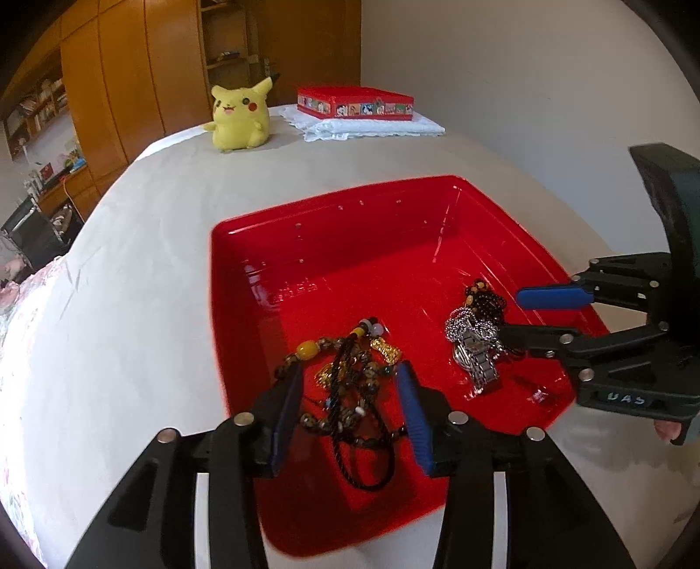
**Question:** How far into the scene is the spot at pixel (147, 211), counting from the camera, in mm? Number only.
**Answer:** 337

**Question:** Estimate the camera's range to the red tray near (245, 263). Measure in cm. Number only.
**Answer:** 22.8

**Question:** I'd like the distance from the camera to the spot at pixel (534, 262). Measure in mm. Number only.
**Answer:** 191

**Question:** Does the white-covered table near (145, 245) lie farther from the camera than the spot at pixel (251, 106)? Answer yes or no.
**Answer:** no

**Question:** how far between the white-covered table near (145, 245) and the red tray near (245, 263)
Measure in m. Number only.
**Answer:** 0.193

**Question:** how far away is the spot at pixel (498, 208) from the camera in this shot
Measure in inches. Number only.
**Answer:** 8.3

